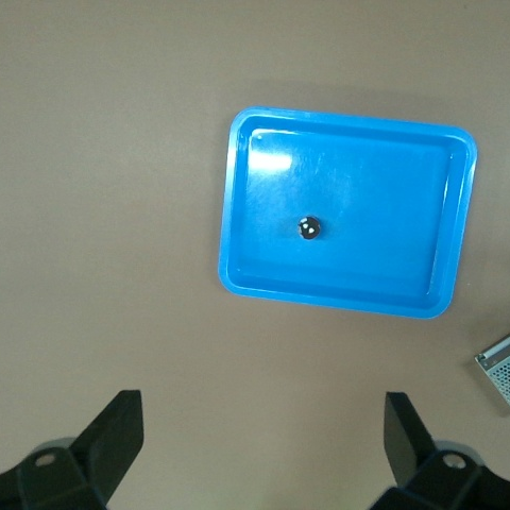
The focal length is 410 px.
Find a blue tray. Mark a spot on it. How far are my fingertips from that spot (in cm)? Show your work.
Where the fingertips would meet: pixel (263, 415), depth ≈ 16.4 cm
Blue tray: pixel (386, 185), depth ≈ 58.7 cm
Forward = object depth − fingertip depth = 58.7 − 16.4 = 42.3 cm
Right of the fingertips ≈ 14.9 cm
Down from the fingertips ≈ -16.8 cm
Distance = √(forward² + right² + down²) = √(42.3² + 14.9² + (-16.8)²) = 47.9 cm
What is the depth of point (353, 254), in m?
0.606
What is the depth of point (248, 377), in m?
0.651
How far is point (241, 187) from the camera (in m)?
0.594
